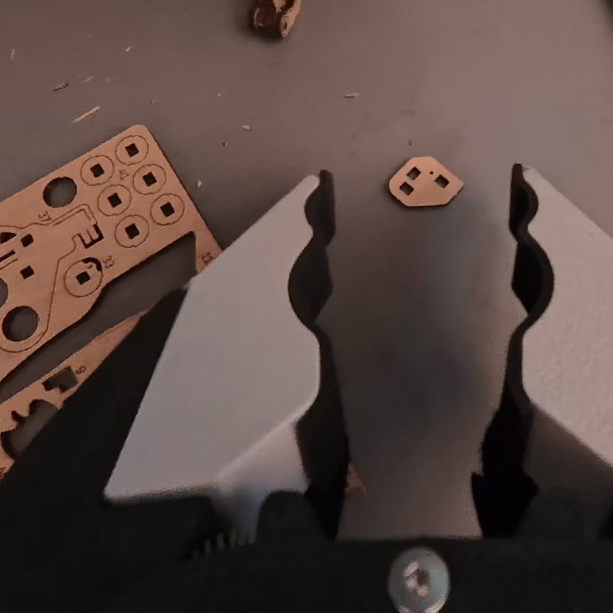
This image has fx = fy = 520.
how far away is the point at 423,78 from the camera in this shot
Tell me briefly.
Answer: The point at 423,78 is at a depth of 17 centimetres.
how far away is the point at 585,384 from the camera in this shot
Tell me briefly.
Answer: The point at 585,384 is at a depth of 7 centimetres.
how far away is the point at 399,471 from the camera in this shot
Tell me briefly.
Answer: The point at 399,471 is at a depth of 16 centimetres.
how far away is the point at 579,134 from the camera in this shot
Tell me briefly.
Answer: The point at 579,134 is at a depth of 16 centimetres.
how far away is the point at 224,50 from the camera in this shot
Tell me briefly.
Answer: The point at 224,50 is at a depth of 18 centimetres.
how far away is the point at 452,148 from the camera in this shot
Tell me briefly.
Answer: The point at 452,148 is at a depth of 16 centimetres.
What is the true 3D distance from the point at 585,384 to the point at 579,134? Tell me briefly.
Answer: As the crow flies, the point at 585,384 to the point at 579,134 is 12 centimetres.
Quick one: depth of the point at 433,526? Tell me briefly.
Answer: The point at 433,526 is at a depth of 15 centimetres.
